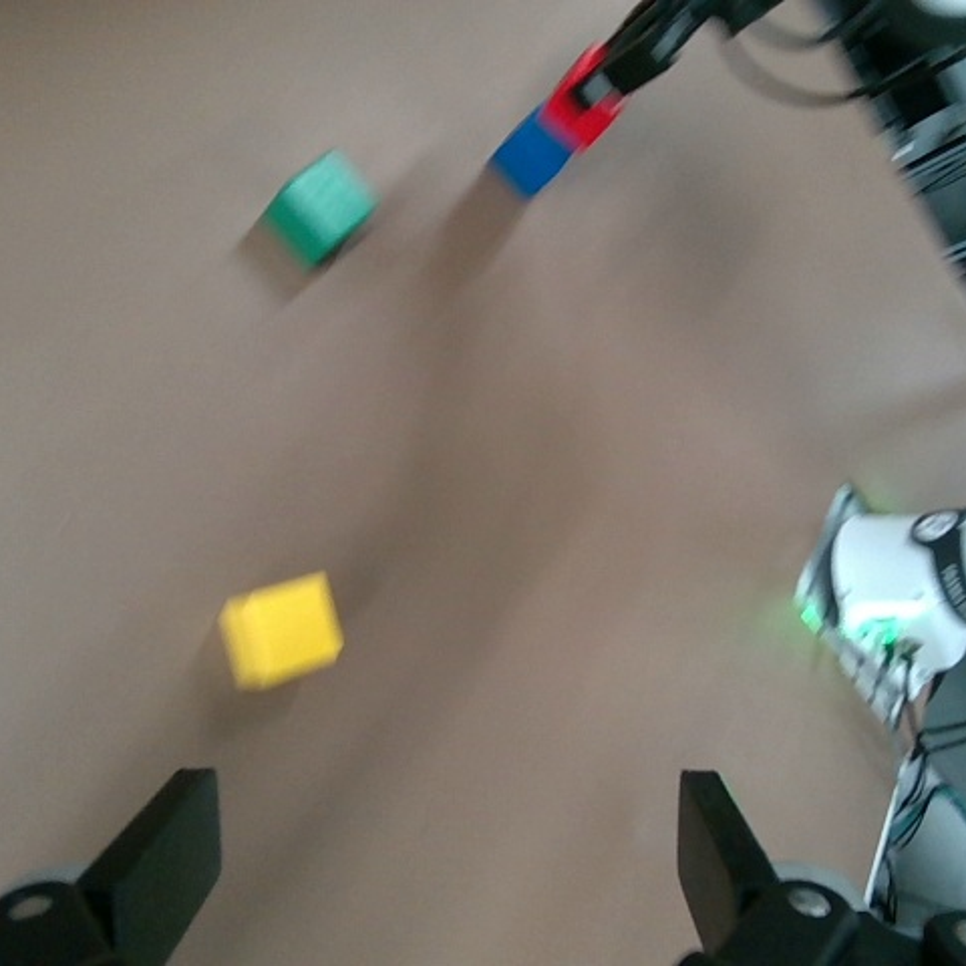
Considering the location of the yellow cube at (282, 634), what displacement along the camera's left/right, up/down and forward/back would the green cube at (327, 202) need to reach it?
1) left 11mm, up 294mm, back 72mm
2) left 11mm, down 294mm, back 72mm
2) left 11mm, down 294mm, back 72mm
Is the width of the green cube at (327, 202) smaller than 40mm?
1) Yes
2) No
2) No
